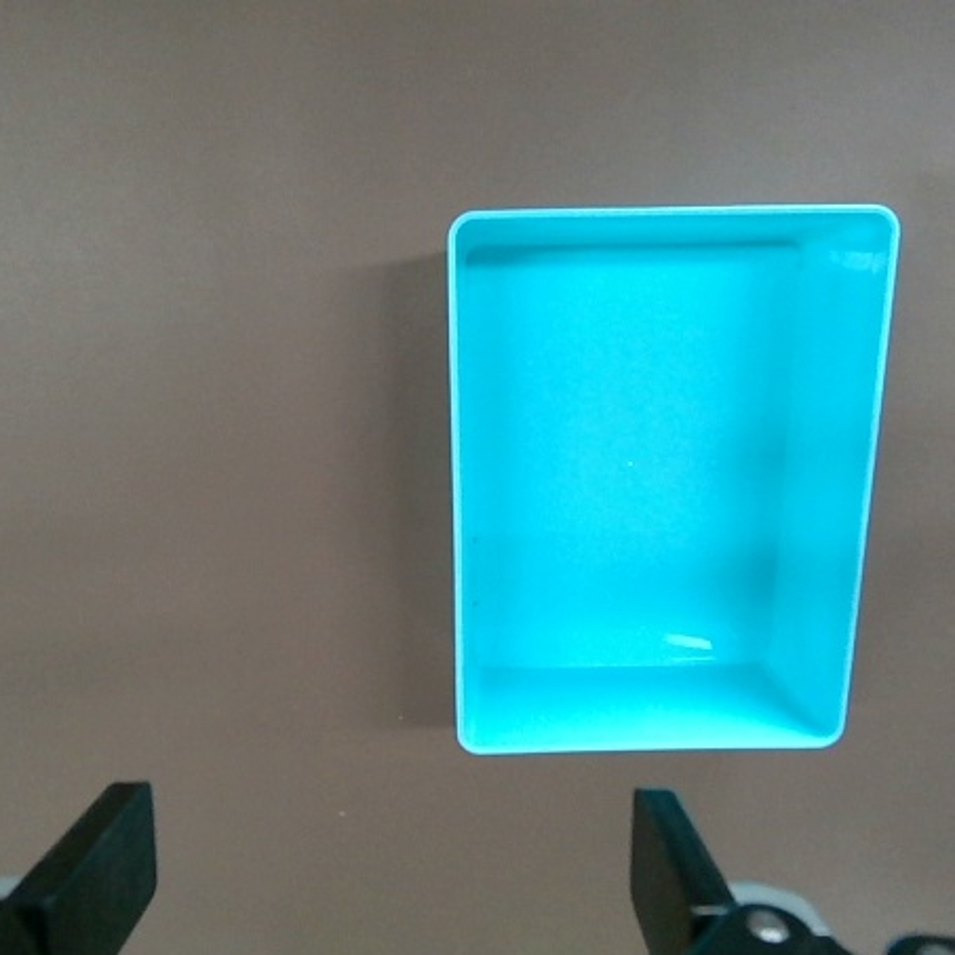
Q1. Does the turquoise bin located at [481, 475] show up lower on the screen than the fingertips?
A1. No.

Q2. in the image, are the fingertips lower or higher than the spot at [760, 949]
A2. Higher.

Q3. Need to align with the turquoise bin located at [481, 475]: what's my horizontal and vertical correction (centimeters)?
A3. Right 3.4 centimetres; up 3.6 centimetres.

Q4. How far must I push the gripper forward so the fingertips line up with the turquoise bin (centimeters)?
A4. Around 40.6 centimetres.

